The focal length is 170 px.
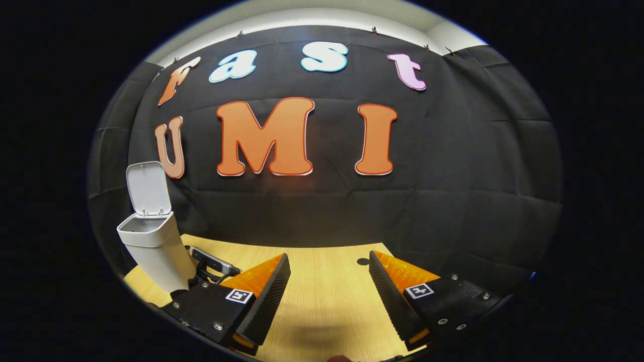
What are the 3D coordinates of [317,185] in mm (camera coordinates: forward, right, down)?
(575, -13, 3)

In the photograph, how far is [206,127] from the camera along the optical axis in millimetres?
474

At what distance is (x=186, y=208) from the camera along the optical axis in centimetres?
55.5

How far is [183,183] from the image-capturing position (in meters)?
0.521

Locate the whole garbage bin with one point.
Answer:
(150, 246)

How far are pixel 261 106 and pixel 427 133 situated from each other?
682mm

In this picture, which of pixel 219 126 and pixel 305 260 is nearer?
pixel 219 126

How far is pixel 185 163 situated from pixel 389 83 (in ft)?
3.058

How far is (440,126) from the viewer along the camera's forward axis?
54.4 centimetres

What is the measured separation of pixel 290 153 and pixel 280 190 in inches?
6.05

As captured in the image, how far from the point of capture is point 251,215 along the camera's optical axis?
59.3 cm

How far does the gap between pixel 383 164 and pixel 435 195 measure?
1.033 feet

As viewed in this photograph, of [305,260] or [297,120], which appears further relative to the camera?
[305,260]

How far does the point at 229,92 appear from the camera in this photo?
449mm

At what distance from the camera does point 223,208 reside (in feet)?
1.882

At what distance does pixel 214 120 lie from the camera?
47.2 centimetres

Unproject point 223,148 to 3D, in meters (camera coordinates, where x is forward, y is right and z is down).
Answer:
(0.501, -0.360, -0.153)
